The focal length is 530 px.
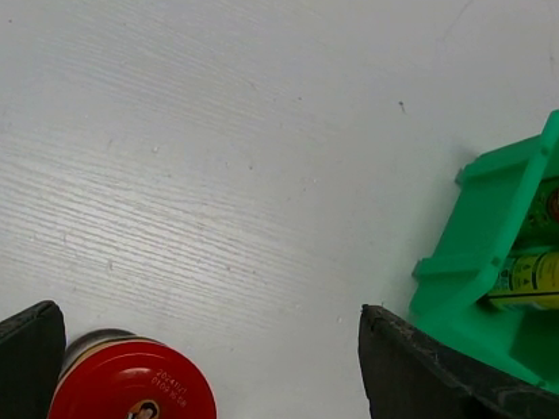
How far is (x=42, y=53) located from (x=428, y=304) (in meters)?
0.311

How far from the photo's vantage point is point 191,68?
37.5 cm

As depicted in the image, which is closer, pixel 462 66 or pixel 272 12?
pixel 272 12

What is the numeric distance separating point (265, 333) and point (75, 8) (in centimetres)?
25.2

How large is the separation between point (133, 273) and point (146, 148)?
84 mm

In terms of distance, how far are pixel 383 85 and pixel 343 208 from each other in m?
0.108

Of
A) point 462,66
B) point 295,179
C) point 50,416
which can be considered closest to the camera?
point 50,416

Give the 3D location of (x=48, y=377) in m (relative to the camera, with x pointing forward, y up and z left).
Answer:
(0.130, -0.044, 0.060)

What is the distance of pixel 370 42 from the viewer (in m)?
0.439

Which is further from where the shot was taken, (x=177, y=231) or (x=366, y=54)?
(x=366, y=54)

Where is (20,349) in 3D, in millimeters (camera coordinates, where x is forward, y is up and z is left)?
(113, -32, 59)

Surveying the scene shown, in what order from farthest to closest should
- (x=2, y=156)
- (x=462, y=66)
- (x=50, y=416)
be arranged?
(x=462, y=66) → (x=2, y=156) → (x=50, y=416)

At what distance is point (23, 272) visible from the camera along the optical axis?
0.307 metres

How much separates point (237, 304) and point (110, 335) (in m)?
0.087

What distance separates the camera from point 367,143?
0.421 m

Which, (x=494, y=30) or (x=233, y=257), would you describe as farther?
(x=494, y=30)

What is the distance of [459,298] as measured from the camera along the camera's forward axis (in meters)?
0.354

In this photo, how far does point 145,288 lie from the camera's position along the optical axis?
0.334 metres

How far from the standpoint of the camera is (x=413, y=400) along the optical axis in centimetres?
10.4

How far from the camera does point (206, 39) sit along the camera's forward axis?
0.383 meters

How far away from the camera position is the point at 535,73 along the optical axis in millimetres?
505

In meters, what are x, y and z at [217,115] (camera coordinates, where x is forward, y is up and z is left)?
(0.376, 0.065, 0.044)

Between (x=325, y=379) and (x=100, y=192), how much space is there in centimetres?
20.1
